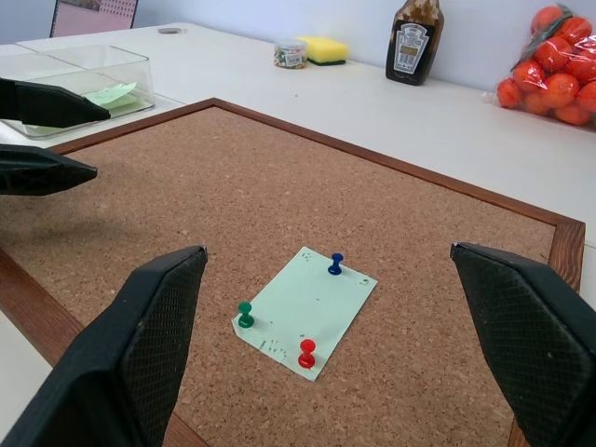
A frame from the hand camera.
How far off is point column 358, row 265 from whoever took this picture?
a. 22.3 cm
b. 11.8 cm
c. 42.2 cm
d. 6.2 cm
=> a
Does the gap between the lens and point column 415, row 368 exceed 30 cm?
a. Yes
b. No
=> b
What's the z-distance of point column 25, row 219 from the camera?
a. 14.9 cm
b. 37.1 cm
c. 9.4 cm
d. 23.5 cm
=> d
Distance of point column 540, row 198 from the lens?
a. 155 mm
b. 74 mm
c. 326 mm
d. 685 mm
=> c
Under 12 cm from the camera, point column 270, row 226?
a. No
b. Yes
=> a
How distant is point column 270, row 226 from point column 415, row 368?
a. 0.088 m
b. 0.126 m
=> b
